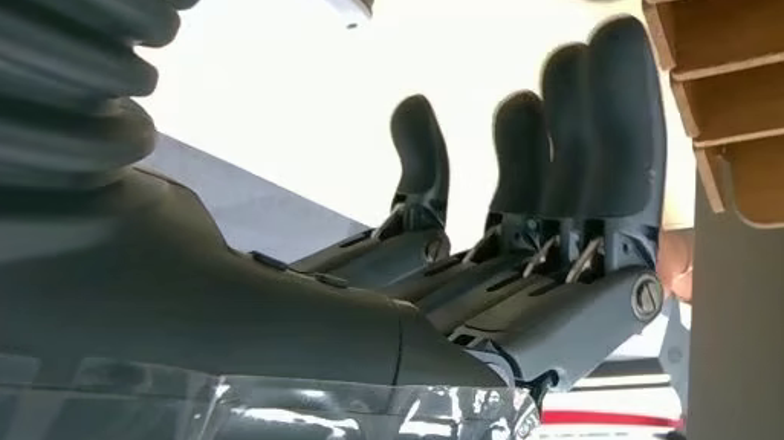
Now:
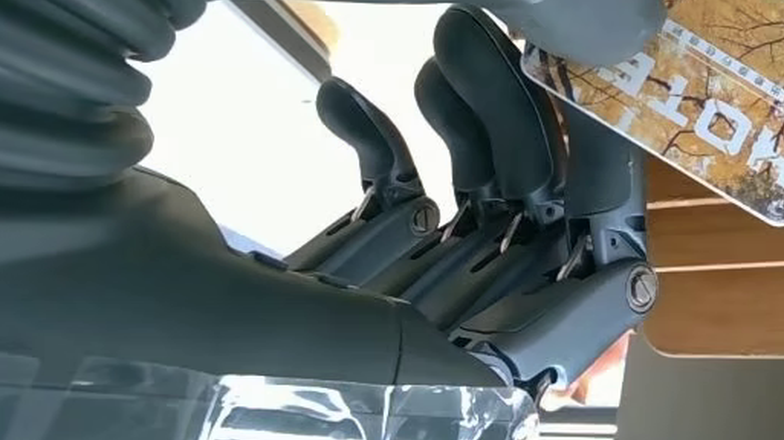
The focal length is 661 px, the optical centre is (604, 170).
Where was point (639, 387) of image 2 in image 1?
[717, 285]
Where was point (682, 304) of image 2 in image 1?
[770, 175]
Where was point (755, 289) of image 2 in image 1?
out of view
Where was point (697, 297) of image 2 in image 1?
out of view
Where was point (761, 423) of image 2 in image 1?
out of view
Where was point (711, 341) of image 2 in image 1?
out of view
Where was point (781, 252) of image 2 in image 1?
out of view
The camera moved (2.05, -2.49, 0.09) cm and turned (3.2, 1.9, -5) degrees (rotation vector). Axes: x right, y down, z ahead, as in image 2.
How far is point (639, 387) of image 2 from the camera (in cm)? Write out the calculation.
Match in image 1: (717, 285)
Lens distortion: small
With the camera's turn undone = (717, 285) rotated by (-3.2, -1.9, 5) degrees = (684, 331)
Shift in y = 331 − 387 = -56 px
Pixels from centre = 331 − 170 = 161 px
Depth = (focal length × move down − pixels from centre × move ahead) ÷ shift = (661 × (-2.49) − 161 × 0.09) ÷ (-56) = (-1645.89 − 14.49) ÷ (-56) = -1660.38 ÷ (-56) = 29.6 cm
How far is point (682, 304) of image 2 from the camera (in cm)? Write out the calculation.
Match in image 1: (770, 175)
Lens distortion: small
With the camera's turn undone = (770, 175) rotated by (-3.2, -1.9, 5) degrees = (745, 225)
Shift in y = 225 − 304 = -79 px
Pixels from centre = 225 − 170 = 55 px
Depth = (focal length × move down − pixels from centre × move ahead) ÷ shift = (661 × (-2.49) − 55 × 0.09) ÷ (-79) = (-1645.89 − 4.95) ÷ (-79) = -1650.84 ÷ (-79) = 20.9 cm
